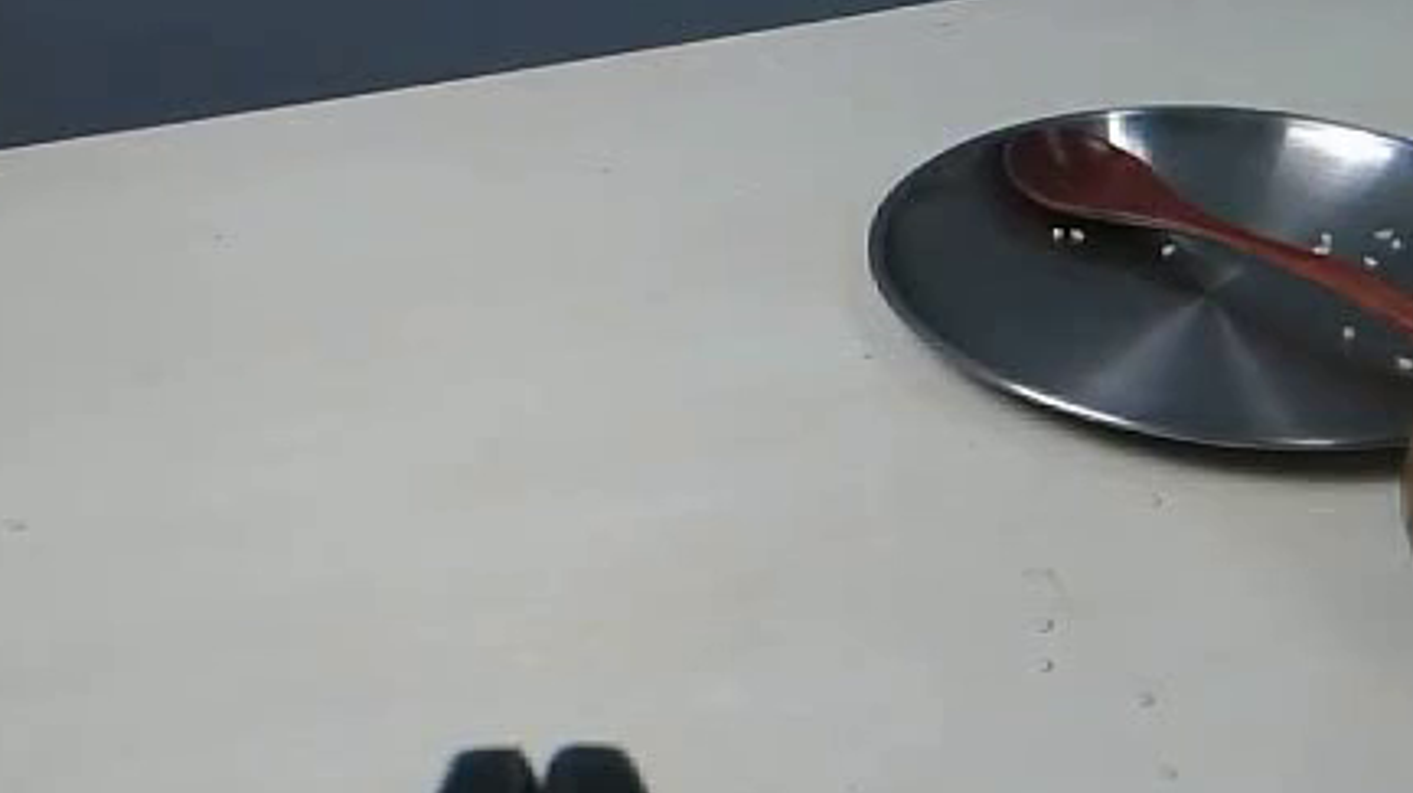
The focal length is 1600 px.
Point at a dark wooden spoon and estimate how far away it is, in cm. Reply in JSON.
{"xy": [1081, 174], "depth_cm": 53.6}
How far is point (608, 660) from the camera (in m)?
0.378
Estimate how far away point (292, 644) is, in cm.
39.2
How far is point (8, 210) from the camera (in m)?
0.606
